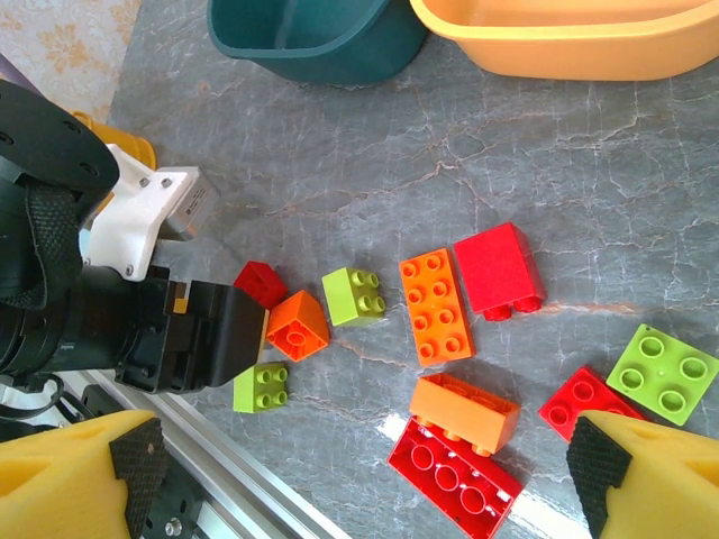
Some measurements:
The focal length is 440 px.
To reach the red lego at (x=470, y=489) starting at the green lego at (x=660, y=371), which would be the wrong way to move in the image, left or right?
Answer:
Right
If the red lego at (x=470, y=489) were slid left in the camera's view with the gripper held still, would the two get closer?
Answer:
Yes
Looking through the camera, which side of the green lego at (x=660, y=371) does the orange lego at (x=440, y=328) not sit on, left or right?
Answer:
Right
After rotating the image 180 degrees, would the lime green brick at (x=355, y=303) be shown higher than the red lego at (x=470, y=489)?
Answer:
No
